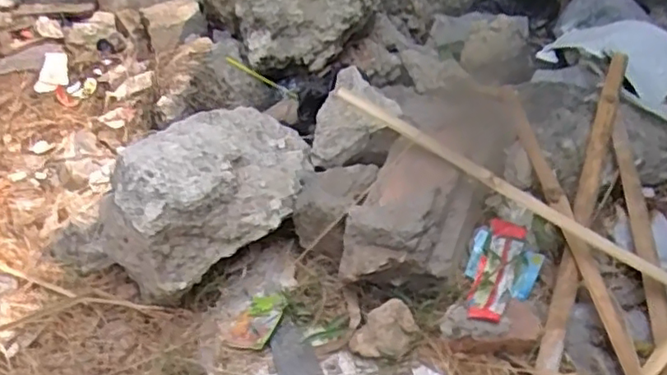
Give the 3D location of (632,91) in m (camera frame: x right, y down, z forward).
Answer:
(0.570, -0.183, 1.223)

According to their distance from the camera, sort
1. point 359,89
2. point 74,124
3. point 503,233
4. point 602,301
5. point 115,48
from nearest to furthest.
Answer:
point 602,301 → point 503,233 → point 359,89 → point 74,124 → point 115,48

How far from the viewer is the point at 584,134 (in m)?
1.100

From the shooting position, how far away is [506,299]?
35.66 inches

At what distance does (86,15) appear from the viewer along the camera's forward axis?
61.86 inches

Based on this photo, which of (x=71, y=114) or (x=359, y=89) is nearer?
(x=359, y=89)

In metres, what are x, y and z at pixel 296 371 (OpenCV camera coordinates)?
(-0.051, 0.255, 0.872)

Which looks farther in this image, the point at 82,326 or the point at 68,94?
the point at 68,94

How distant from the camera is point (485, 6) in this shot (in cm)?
149.8

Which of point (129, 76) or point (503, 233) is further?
point (129, 76)

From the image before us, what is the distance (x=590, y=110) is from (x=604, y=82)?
0.182 ft

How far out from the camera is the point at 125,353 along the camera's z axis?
3.038ft

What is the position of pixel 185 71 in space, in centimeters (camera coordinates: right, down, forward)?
(-28.3, -22.1, 120.7)

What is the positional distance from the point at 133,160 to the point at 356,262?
1.156ft

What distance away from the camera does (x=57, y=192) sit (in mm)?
1115

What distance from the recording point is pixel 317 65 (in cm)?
123.1

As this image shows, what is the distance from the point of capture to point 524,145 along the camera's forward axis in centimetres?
108.2

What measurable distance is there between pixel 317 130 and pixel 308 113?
65 mm

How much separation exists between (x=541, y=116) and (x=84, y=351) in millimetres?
875

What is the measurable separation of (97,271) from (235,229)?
27.4cm

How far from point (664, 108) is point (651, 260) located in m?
0.416

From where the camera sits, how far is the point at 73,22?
1.576 meters

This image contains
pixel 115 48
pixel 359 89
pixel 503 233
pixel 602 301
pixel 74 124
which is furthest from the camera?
pixel 115 48
